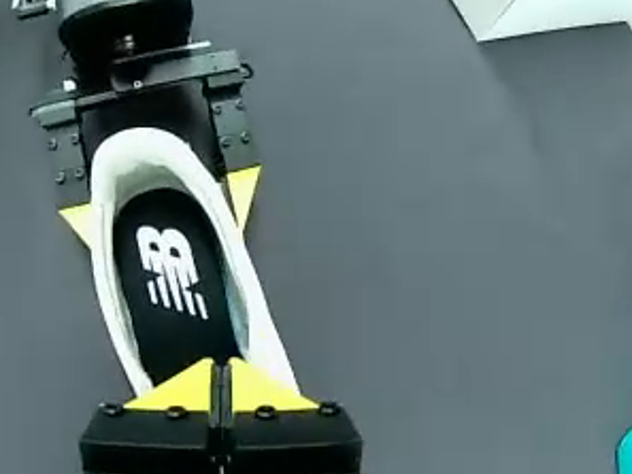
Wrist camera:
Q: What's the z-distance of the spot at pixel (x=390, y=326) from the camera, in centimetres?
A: About 30.3 centimetres
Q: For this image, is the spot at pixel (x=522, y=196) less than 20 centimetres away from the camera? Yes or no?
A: No
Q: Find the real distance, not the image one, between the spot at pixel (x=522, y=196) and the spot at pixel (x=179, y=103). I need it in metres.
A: About 0.279 metres
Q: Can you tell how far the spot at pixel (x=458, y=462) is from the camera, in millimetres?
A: About 295 millimetres
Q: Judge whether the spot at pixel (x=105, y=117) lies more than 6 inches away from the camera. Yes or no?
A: Yes
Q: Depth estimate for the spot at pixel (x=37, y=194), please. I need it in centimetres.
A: About 26.8 centimetres
